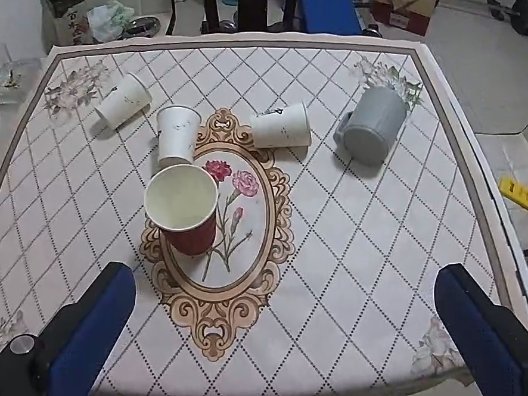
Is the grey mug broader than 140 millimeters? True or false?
false
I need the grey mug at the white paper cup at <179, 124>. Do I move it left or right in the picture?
left
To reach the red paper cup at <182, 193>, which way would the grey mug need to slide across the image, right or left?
left
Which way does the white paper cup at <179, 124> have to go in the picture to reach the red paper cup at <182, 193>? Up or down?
down
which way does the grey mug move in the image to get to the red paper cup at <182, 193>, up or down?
down
